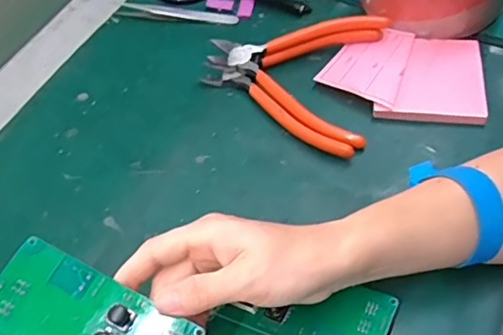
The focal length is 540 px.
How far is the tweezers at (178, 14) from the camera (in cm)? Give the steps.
Edge pixels: (119, 8), (239, 21)
Actual size parallel to the image plane ≈ 10.9 cm
Size in pixels = sqrt((239 - 119)^2 + (21 - 8)^2) = 121 px
Distance = focal length * actual size / size in pixels = 540 * 10.9 / 121 = 48.6 cm
